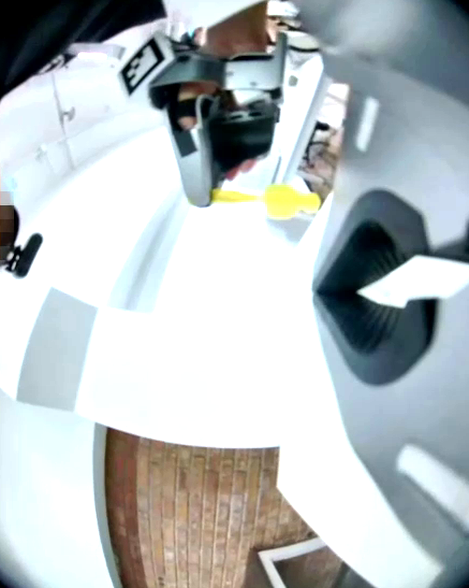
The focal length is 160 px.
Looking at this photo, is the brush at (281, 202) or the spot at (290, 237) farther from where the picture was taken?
spot at (290, 237)
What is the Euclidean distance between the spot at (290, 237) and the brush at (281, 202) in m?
1.066
